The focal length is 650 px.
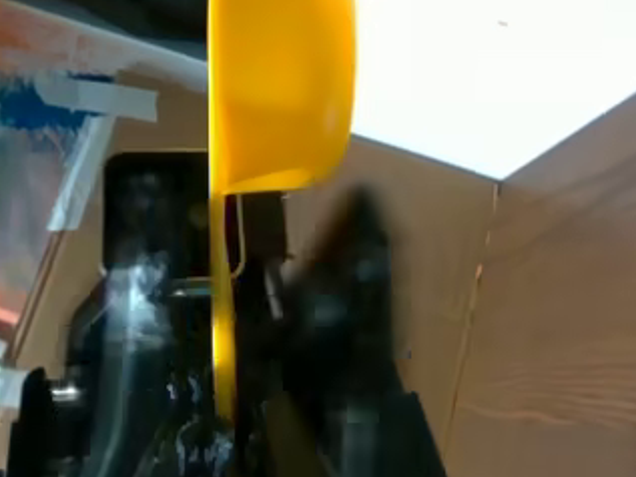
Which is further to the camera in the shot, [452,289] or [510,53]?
[452,289]

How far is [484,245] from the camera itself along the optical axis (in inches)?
39.32

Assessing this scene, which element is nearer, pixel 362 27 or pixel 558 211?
pixel 362 27

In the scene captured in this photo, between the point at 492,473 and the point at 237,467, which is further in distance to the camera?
the point at 492,473

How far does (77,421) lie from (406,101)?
78.4 centimetres

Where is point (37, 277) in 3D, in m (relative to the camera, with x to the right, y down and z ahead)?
(-0.389, 0.055, 0.858)

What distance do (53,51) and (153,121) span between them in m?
0.196

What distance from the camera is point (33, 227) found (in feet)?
2.864

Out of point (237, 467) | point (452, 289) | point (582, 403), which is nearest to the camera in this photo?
point (237, 467)

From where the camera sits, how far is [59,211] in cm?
88.6

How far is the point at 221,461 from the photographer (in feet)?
0.251

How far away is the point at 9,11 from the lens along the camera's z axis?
940mm

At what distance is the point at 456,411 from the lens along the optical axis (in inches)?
36.13

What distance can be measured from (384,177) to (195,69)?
331 millimetres

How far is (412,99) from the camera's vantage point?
86.7 cm

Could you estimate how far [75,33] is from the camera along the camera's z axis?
95.5 centimetres

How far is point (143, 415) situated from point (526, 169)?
910 millimetres

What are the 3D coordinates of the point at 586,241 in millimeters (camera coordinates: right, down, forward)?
(278, 2, 740)

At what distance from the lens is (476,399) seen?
87.6 centimetres

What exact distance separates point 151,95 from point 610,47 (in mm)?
603

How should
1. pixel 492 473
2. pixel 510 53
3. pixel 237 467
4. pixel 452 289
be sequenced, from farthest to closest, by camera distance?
1. pixel 452 289
2. pixel 492 473
3. pixel 510 53
4. pixel 237 467

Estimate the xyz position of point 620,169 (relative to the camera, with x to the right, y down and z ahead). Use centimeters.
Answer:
(30.5, -7.2, 71.9)

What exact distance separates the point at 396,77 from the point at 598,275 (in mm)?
322
